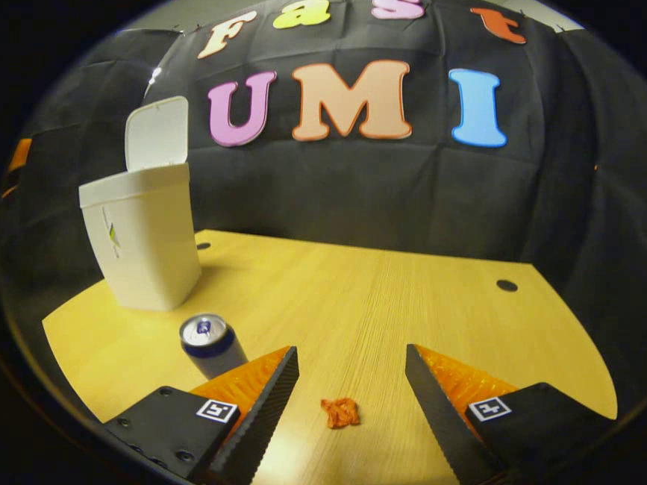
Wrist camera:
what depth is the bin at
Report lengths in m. 0.319 meters
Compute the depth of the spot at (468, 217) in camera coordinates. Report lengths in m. 0.616 meters
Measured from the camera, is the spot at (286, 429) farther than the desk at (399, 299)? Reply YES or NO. NO
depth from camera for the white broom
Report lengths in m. No white broom in view, so I can't say.
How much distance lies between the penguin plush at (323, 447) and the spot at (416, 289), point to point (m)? I can't spot any penguin plush.
